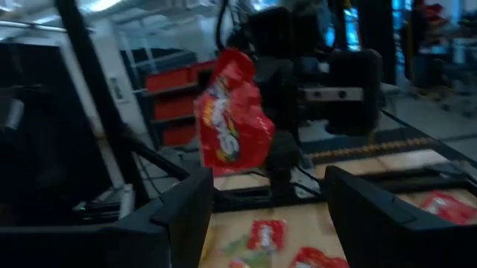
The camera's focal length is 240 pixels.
The shiny red candy packet near <235, 129> is at a depth of 14 centimeters.
Taking its longest dimension, the shiny red candy packet near <235, 129> measures about 7 centimeters.
